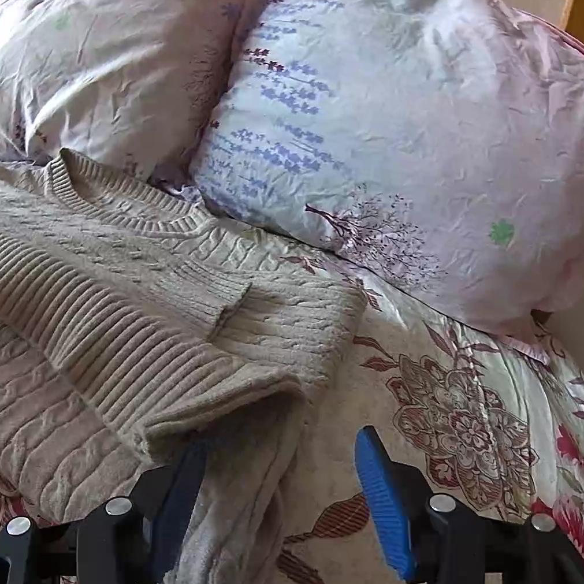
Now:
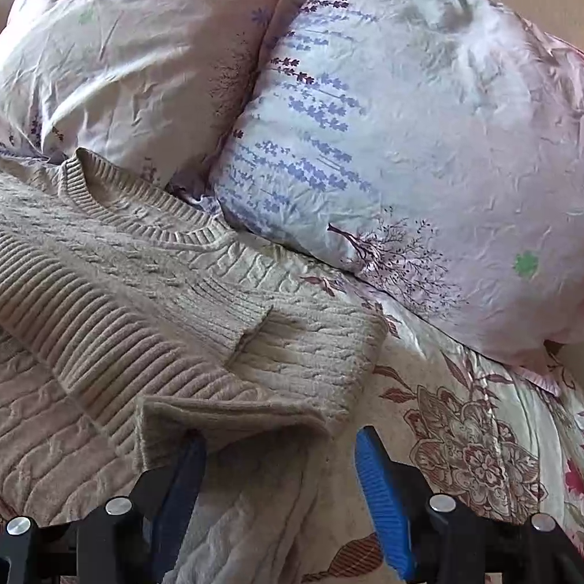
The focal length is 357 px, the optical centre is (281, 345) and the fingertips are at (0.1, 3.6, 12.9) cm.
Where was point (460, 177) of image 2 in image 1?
[430, 151]
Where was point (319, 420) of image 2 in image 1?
[297, 385]
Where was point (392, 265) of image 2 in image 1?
[370, 240]
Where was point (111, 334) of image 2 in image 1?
[95, 314]
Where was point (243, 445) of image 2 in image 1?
[225, 418]
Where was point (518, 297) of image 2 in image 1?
[496, 265]
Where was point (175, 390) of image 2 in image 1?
[157, 362]
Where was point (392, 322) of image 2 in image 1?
[373, 295]
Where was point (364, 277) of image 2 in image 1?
[344, 254]
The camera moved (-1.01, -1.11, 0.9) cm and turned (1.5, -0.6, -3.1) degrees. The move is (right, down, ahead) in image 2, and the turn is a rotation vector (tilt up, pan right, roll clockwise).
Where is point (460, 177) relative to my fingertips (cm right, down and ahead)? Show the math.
Same point in image 1: (430, 151)
Lens distortion: too large to triangulate
Estimated depth ≈ 22.9 cm
Right of the camera ≈ 13.9 cm
Down from the camera ≈ -13.1 cm
From the fingertips = (right, down, depth) - fingertips = (13.9, -13.1, 22.9) - (0.1, 3.6, 12.9) = (13.8, -16.7, 10.0) cm
Between the fingers? no
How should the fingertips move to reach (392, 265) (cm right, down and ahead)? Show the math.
Same point in image 1: (370, 240)
Lens distortion: too large to triangulate
Estimated depth ≈ 30.2 cm
Right of the camera ≈ 9.9 cm
Down from the camera ≈ -7.1 cm
From the fingertips = (right, down, depth) - fingertips = (9.9, -7.1, 30.2) - (0.1, 3.6, 12.9) = (9.8, -10.7, 17.3) cm
Between the fingers? no
